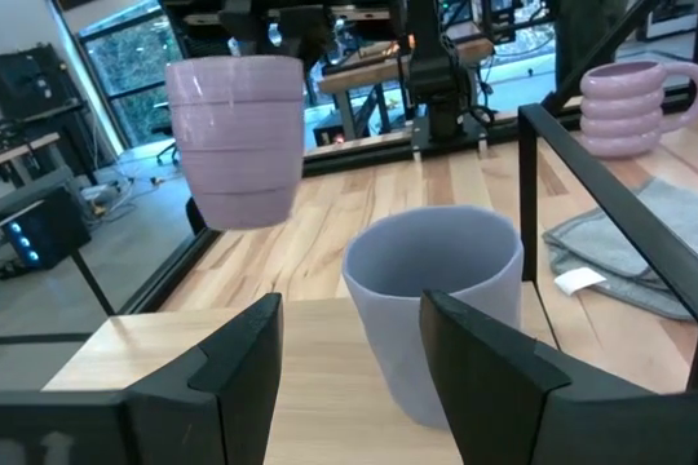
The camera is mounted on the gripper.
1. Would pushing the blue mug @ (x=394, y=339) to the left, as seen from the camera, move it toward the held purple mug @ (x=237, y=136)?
yes
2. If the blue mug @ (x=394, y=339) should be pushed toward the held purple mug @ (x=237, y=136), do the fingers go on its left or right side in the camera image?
right
